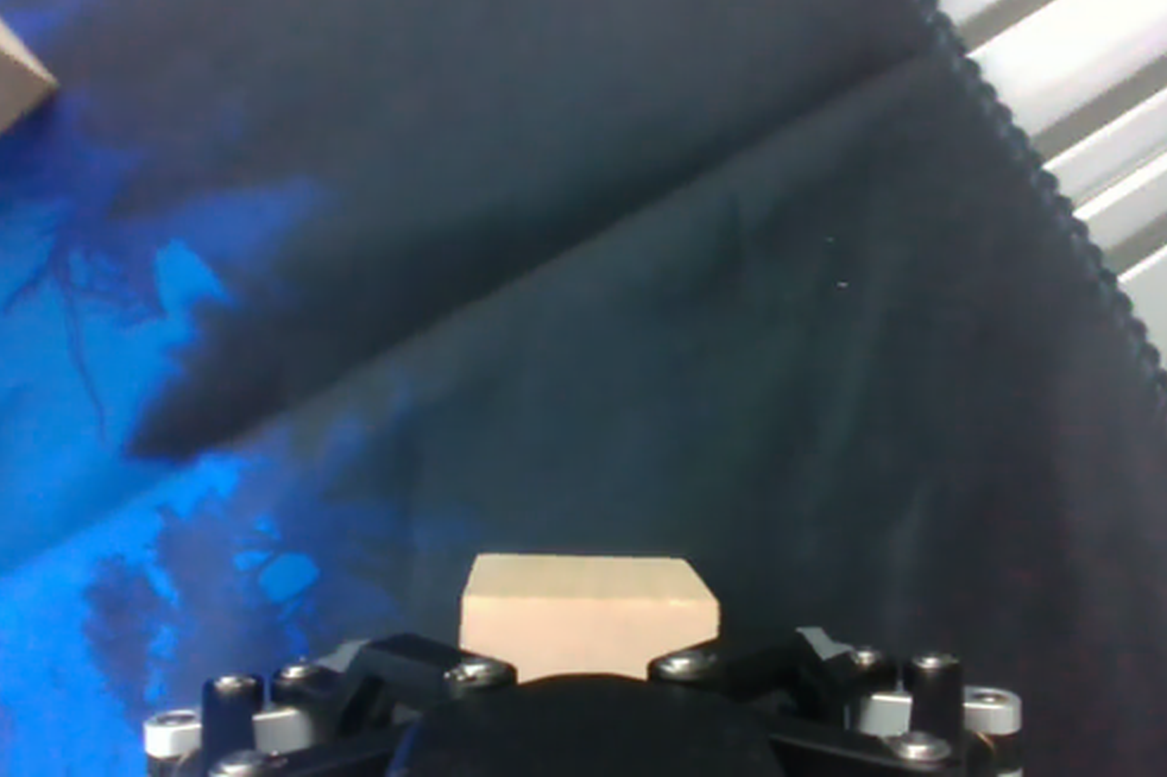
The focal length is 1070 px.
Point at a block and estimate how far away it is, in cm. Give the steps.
Pixel: (564, 614)
Opposite edges: (462, 617), (718, 617)
Span in pixels = 718 - 462 = 256 px
Actual span: about 5.9 cm
Depth = focal length * actual span / span in pixels = 1070 * 5.9 / 256 = 24.7 cm
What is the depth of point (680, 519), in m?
0.309
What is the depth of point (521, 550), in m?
0.306
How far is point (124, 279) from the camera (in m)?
0.303
